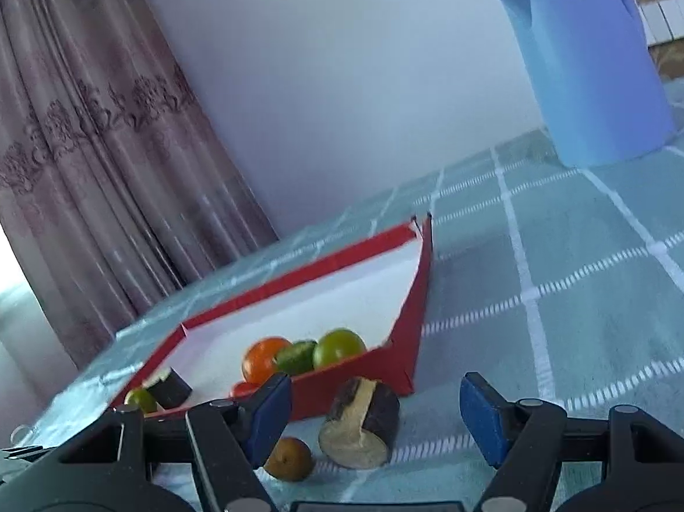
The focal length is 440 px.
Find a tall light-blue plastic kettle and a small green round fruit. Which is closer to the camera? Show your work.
Tall light-blue plastic kettle: pixel (571, 6), depth ~ 32.6 cm
Small green round fruit: pixel (341, 345), depth ~ 26.0 cm
Comparison: 26.0 < 32.6
Answer: small green round fruit
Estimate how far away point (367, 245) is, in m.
0.407
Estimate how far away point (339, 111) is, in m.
1.239
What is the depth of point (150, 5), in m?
1.286
